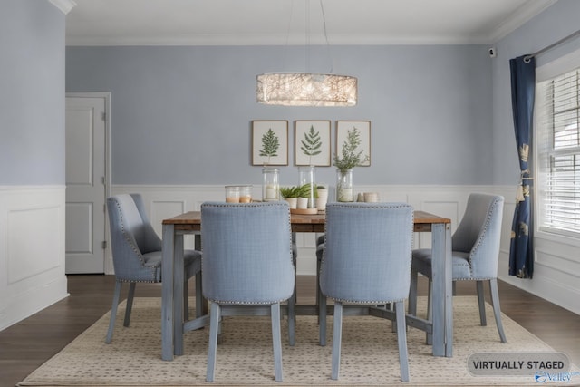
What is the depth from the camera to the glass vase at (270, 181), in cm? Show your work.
Edge pixels: (270, 166), (270, 200)
Real span parallel to the image plane: about 22.7 cm
Span in the image = 200 - 166 = 34 px
Focal length: about 530 px
Depth = focal length * real span / span in the image = 530 * 22.7 / 34 = 353.9 cm
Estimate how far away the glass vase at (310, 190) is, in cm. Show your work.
Edge pixels: (306, 166), (308, 209)
Real span parallel to the image plane: about 28.4 cm
Span in the image = sqrt((308 - 306)^2 + (209 - 166)^2) = 43 px
Depth = focal length * real span / span in the image = 530 * 28.4 / 43 = 350.0 cm
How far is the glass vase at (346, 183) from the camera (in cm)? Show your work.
Edge pixels: (347, 170), (346, 202)
Real span parallel to the image plane: about 21.3 cm
Span in the image = sqrt((347 - 346)^2 + (202 - 170)^2) = 32 px
Depth = focal length * real span / span in the image = 530 * 21.3 / 32 = 352.8 cm
